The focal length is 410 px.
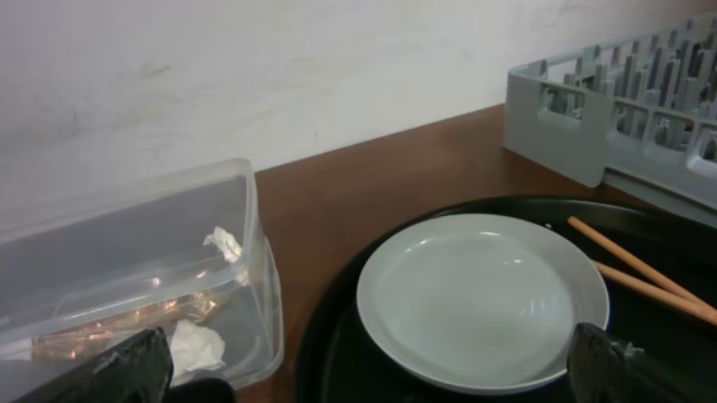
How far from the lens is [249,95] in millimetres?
576

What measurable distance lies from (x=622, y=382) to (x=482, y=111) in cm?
66.7

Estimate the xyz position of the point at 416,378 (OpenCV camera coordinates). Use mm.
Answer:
(40, 122, 279)

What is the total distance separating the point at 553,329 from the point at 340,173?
0.355m

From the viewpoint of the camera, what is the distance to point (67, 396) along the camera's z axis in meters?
0.066

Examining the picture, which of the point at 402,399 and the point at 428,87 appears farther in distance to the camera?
the point at 428,87

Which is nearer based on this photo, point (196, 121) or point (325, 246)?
point (325, 246)

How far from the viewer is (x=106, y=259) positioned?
0.414 metres

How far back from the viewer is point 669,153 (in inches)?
14.31

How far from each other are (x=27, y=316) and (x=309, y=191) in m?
0.317

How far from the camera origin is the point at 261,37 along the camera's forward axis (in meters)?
0.549

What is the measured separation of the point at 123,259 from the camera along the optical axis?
418 mm

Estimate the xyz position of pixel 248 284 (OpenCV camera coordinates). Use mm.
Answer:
(-68, 52, 256)

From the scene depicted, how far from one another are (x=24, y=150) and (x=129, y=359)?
22.85 inches

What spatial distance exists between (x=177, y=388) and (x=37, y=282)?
255 mm

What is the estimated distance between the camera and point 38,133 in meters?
0.516

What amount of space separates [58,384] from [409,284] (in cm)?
30.5

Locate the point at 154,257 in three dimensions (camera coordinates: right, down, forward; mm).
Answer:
(-207, 57, 423)

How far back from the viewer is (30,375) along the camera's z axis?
324mm

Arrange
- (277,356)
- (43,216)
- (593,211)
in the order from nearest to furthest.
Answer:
(277,356) → (593,211) → (43,216)

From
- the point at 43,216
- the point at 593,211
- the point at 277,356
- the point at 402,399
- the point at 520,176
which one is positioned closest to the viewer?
the point at 402,399

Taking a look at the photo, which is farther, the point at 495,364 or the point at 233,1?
the point at 233,1

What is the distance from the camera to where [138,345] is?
0.085 metres
